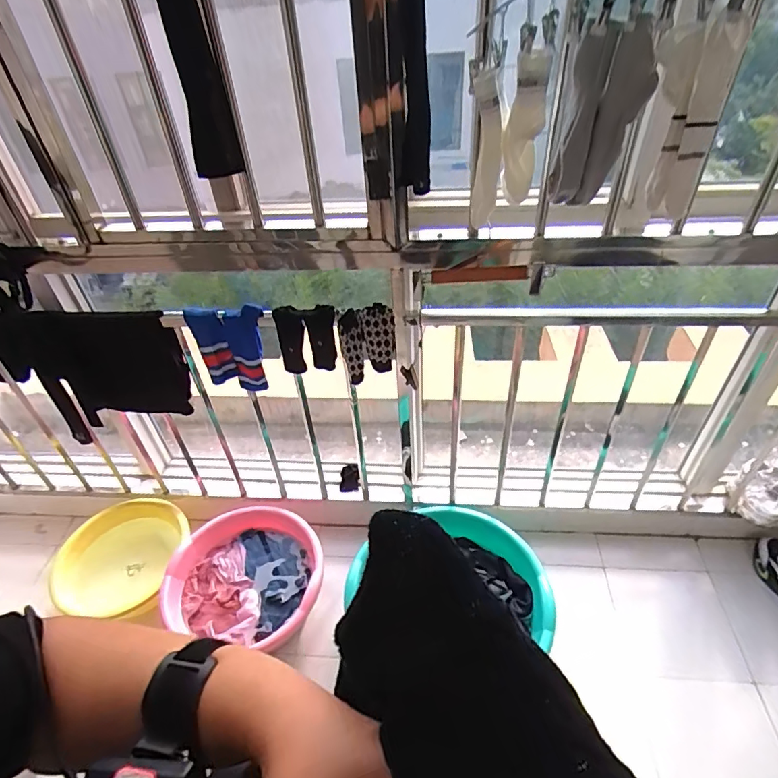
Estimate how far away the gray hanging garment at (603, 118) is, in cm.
73.2
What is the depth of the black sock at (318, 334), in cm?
112.0
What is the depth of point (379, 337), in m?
1.082
